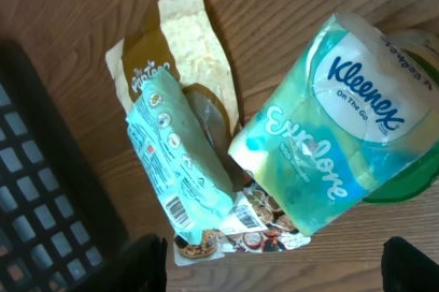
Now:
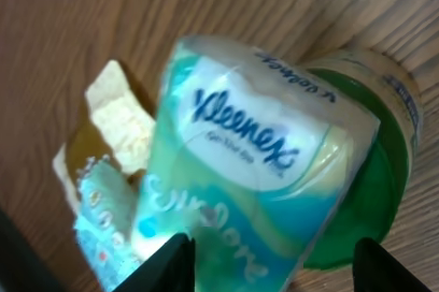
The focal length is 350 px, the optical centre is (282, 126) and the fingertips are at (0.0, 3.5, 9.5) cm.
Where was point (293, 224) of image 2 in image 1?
[378, 168]
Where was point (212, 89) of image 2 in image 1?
[348, 59]
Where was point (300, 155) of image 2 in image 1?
[404, 123]
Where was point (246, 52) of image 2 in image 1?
[375, 34]
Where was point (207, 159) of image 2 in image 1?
[329, 107]
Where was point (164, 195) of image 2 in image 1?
[279, 124]
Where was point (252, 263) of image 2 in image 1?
[336, 186]
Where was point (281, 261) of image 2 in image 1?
[358, 190]
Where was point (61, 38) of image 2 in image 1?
out of view
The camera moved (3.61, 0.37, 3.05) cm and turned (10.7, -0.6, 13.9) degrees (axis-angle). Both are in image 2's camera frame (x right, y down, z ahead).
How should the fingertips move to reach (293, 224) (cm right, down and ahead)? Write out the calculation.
Same point in image 1: (378, 168)
Lens distortion: small
Without the rotation = (378, 168) rotated by (-10.7, 0.6, -13.9) degrees = (401, 210)
Parallax in x = 401 - 293 = 108 px
Pixels from centre = 401 - 282 = 119 px
Depth = (focal length * move right - pixels from centre * move ahead) / parallax = (350 * 3.61 - 119 * 3.05) / 108 = (1263.5 - 362.95) / 108 = 900.55 / 108 = 8.3 cm
Right of the camera = (x - centre x) * depth / focal length = (293 - 282) * 8.3 / 350 = 0.3 cm
Down from the camera = (y - centre y) * depth / focal length = (224 - 126) * 8.3 / 350 = 2.3 cm
From the fingertips = (right, down, depth) - fingertips = (0.3, 2.3, 8.3) - (0.0, 3.5, 9.5) = (0.3, -1.2, -1.2) cm
Would the fingertips close on that exact spot? maybe
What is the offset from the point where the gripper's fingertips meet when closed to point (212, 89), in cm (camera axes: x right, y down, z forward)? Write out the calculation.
Same point in image 1: (348, 59)
Lens distortion: small
Without the rotation = (348, 59) rotated by (-10.7, 0.6, -13.9) degrees = (340, 111)
Parallax in x = 340 - 212 = 128 px
Pixels from centre = 340 - 282 = 58 px
Depth = (focal length * move right - pixels from centre * move ahead) / parallax = (350 * 3.61 - 58 * 3.05) / 128 = (1263.5 - 176.9) / 128 = 1086.6 / 128 = 8.5 cm
Right of the camera = (x - centre x) * depth / focal length = (212 - 282) * 8.5 / 350 = -1.7 cm
Down from the camera = (y - centre y) * depth / focal length = (89 - 126) * 8.5 / 350 = -0.9 cm
From the fingertips = (right, down, depth) - fingertips = (-1.7, -0.9, 8.5) - (0.0, 3.5, 9.5) = (-1.7, -4.4, -1.0) cm
Would the fingertips close on that exact spot? no
